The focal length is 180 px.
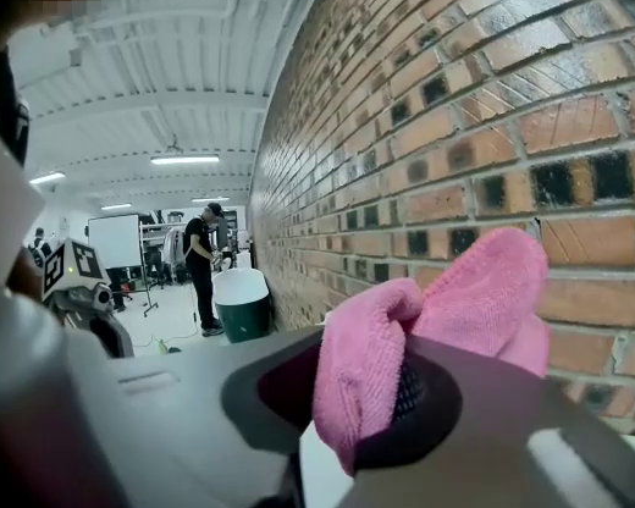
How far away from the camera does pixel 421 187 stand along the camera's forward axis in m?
0.244

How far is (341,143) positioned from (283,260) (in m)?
0.940

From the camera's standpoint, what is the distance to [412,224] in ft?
0.901

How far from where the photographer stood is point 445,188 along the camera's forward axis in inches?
8.20

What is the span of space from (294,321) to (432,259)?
1112 millimetres

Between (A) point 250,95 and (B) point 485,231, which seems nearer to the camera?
(B) point 485,231

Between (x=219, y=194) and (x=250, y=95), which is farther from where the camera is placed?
(x=219, y=194)

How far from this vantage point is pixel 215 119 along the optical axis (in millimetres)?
2221

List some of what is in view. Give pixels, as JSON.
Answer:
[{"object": "cloth", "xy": [442, 316]}]

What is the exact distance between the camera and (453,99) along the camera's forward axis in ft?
0.523

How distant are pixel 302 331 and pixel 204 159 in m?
4.070

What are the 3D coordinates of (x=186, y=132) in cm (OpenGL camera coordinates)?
(-221.9, 189.3, -240.1)

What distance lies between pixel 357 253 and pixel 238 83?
2477 millimetres

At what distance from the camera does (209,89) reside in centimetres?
161.4

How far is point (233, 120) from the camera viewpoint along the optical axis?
2.313 m

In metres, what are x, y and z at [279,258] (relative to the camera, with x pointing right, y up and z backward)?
(-0.291, -0.034, -1.409)

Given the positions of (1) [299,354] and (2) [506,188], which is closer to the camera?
(1) [299,354]

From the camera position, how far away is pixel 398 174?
282 mm
